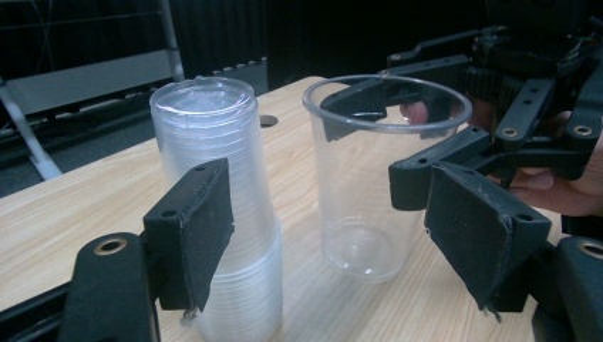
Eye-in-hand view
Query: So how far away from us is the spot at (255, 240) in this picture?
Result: That's 0.179 m.
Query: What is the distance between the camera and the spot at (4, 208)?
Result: 0.343 m.
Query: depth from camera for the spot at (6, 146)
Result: Roughly 1.514 m from the viewpoint.
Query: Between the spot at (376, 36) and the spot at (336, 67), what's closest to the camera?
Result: The spot at (376, 36).
